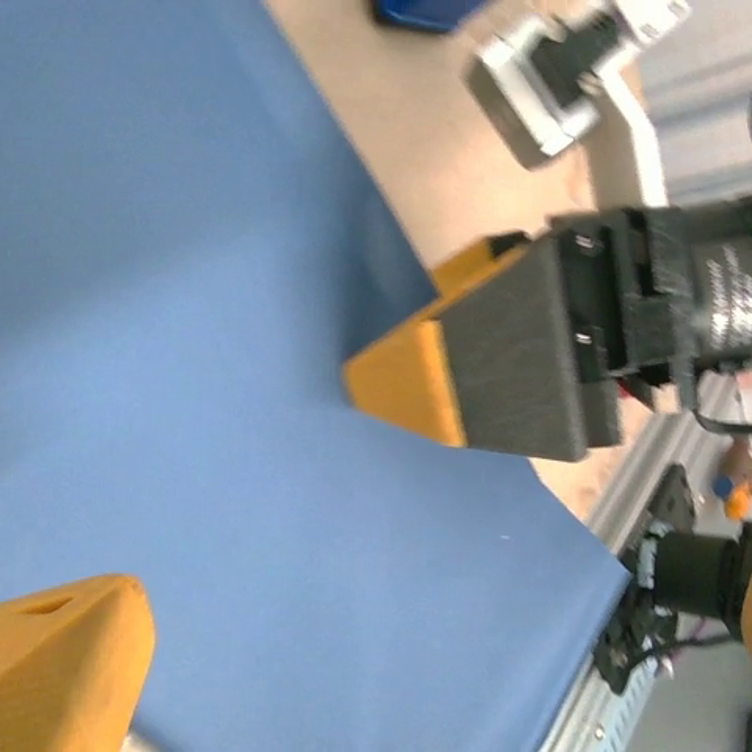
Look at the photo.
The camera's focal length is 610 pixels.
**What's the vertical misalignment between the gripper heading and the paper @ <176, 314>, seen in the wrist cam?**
A correction of 1.8 cm up.

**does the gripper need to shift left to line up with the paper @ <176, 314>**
yes

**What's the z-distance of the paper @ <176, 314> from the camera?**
The depth is 15.2 cm.

